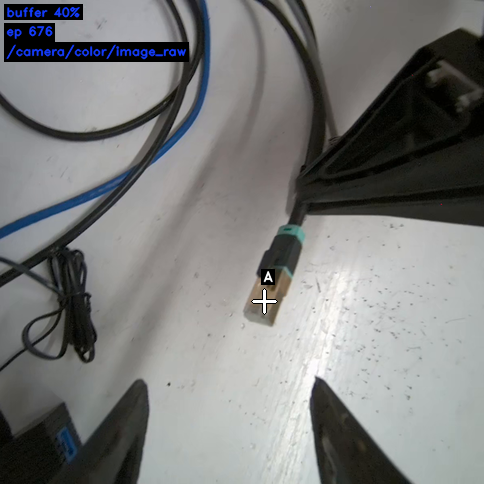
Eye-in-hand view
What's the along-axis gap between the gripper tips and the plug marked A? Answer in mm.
22 mm.
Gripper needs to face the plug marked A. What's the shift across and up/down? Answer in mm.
Just 16 mm to the right and 19 mm up.
